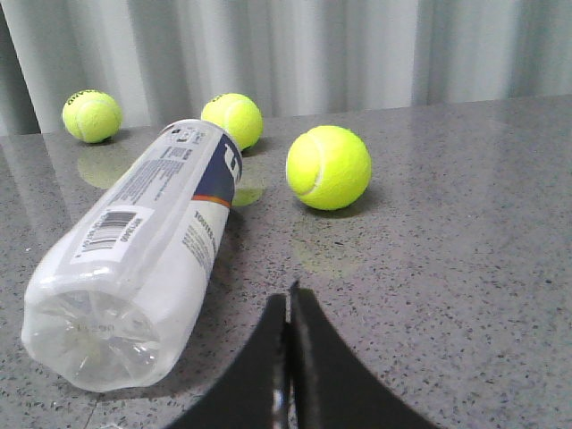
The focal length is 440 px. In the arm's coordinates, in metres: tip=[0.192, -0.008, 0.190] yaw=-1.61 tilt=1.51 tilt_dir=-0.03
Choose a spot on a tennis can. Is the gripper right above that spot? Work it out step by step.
Tennis can: at (147, 240)
Spot straight below the gripper: below the picture
Gap right in the picture ≈ -0.065 m
Gap up in the picture ≈ 0.079 m
Picture right, in the arm's axes = (cos(yaw), sin(yaw)) = (cos(-1.61), sin(-1.61)) = (-0.039, -0.999)
Picture up, in the arm's axes = (-sin(yaw), cos(yaw)) = (0.999, -0.039)
Move = gap right × picture right + gap up × picture up = -0.065 × (-0.039, -0.999) + 0.079 × (0.999, -0.039) = (0.081, 0.062) m
New position = tip + move = (0.192, -0.008) + (0.081, 0.062) = (0.273, 0.054) m
Distance to move = √(0.081² + 0.062²) = 0.102 m
Lined up (within 0.02 m)? 0.102 ≥ 0.02, so no
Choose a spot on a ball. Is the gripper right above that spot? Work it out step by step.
Ball: at (328, 166)
Spot straight below the gripper: below the picture
Gap right in the picture ≈ 0.026 m
Gap up in the picture ≈ 0.209 m
Picture right, in the arm's axes = (cos(yaw), sin(yaw)) = (cos(-1.61), sin(-1.61)) = (-0.039, -0.999)
Picture up, in the arm's axes = (-sin(yaw), cos(yaw)) = (0.999, -0.039)
Move = gap right × picture right + gap up × picture up = 0.026 × (-0.039, -0.999) + 0.209 × (0.999, -0.039) = (0.208, -0.034) m
New position = tip + move = (0.192, -0.008) + (0.208, -0.034) = (0.400, -0.042) m
Distance to move = √(0.208² + (-0.034)²) = 0.211 m
Lined up (within 0.02 m)? 0.211 ≥ 0.02, so no
